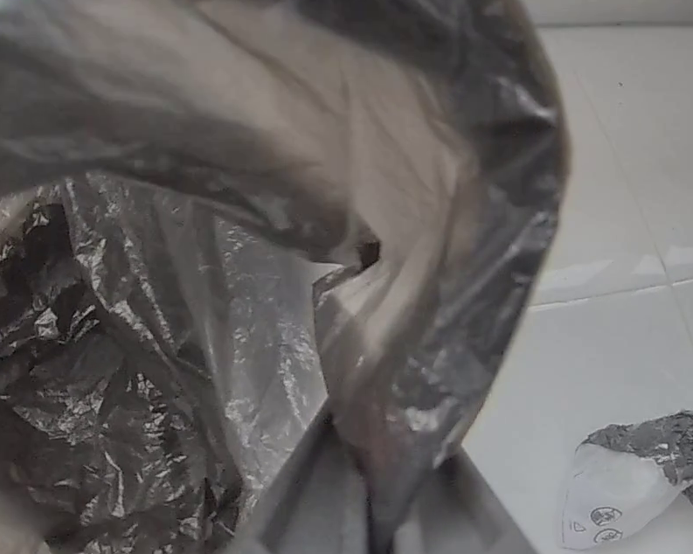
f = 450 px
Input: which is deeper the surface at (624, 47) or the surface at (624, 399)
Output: The surface at (624, 47)
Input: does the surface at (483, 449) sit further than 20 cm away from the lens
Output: Yes
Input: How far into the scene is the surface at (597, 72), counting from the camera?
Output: Approximately 55.7 cm
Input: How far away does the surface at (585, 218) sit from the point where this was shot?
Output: Approximately 47.4 cm
